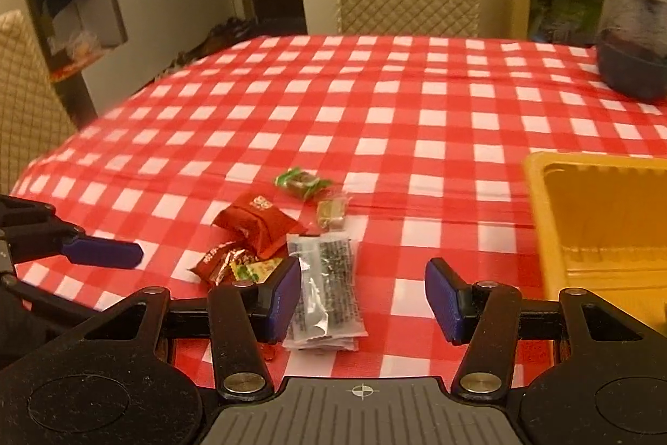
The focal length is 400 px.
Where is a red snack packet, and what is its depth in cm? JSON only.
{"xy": [265, 228], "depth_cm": 27.7}
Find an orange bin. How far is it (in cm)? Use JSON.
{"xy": [643, 233], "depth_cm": 24.4}
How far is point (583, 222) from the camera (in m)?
0.250
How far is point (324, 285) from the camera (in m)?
0.236
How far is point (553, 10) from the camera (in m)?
1.154
